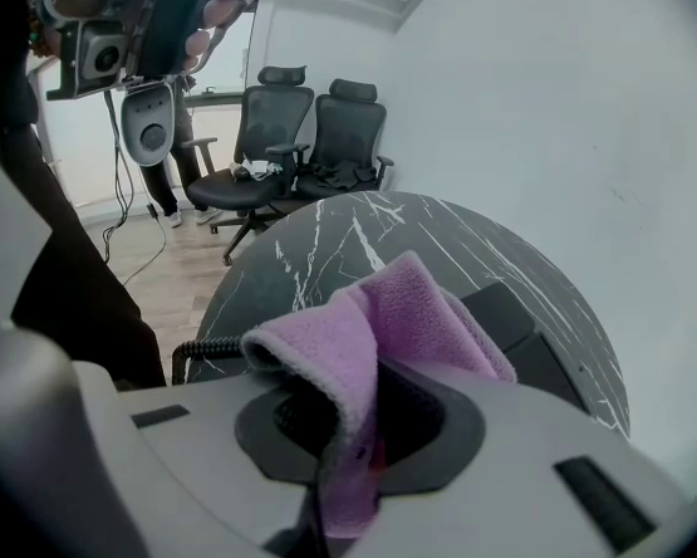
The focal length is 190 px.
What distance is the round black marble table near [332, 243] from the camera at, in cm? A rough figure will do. 27
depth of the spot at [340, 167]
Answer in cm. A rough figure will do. 116
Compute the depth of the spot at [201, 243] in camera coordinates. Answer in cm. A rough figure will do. 118
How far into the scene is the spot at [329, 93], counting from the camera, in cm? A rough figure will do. 99
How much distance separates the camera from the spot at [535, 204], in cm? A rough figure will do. 42
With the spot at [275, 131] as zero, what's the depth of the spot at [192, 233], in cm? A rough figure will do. 28
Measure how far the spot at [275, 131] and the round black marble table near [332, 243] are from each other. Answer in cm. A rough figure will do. 117
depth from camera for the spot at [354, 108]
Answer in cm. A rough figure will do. 104
